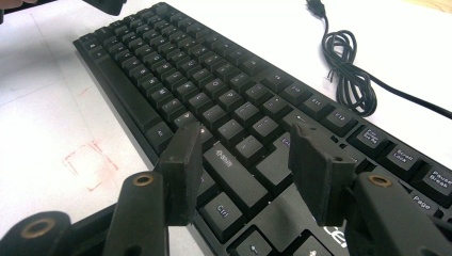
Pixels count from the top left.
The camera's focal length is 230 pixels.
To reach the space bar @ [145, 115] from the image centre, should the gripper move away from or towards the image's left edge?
towards

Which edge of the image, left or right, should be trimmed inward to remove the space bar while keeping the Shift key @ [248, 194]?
left

